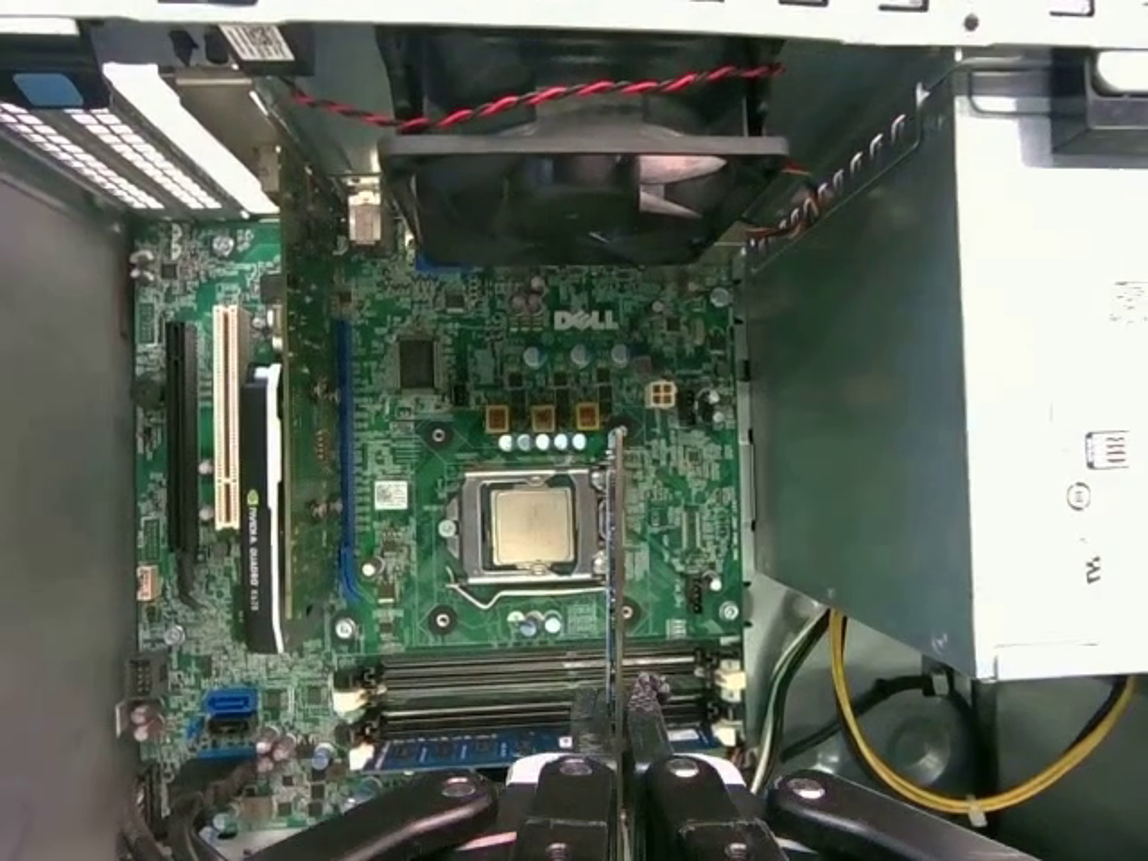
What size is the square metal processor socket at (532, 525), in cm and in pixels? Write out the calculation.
Real size ≈ 3.3 cm
Endpoints: (493, 527), (573, 524)
Apparent size = √((573 − 493)² + (527 − 524)²) = 80 px
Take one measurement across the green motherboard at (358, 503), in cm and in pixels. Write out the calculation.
Real size ≈ 24.3 cm
Endpoints: (137, 505), (738, 502)
Apparent size = √((738 − 137)² + (505 − 502)²) = 601 px
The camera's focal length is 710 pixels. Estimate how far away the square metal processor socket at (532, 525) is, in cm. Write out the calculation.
Depth = focal length × real size ÷ apparent size = 710 × 3.3 ÷ 80 = 29.3 cm
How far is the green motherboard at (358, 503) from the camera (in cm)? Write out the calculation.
Depth = focal length × real size ÷ apparent size = 710 × 24.3 ÷ 601 = 28.7 cm
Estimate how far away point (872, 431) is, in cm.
20.4
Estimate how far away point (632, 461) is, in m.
0.297
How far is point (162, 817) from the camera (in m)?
0.258
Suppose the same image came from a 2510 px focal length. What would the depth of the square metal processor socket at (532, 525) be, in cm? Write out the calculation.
Depth = focal length × real size ÷ apparent size = 2510 × 3.3 ÷ 80 = 103.5 cm
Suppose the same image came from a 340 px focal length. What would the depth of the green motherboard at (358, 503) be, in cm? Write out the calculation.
Depth = focal length × real size ÷ apparent size = 340 × 24.3 ÷ 601 = 13.7 cm
